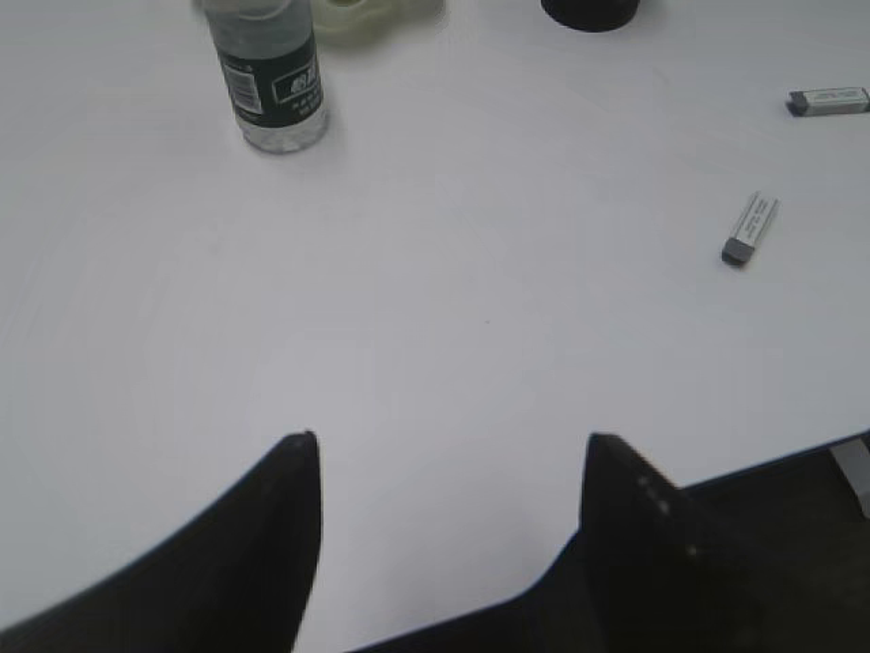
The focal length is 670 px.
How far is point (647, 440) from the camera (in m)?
0.35
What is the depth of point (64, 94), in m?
0.46
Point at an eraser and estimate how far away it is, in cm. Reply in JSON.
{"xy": [763, 207], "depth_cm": 41.6}
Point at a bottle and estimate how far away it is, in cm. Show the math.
Pixel: (264, 37)
Opposite edges: (226, 79), (317, 65)
Apparent size = √((317 − 226)² + (79 − 65)²) = 92 px
True size ≈ 5.4 cm
Depth = focal length × true size / apparent size = 670 × 5.4 / 92 = 39.3 cm
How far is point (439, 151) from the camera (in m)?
0.45
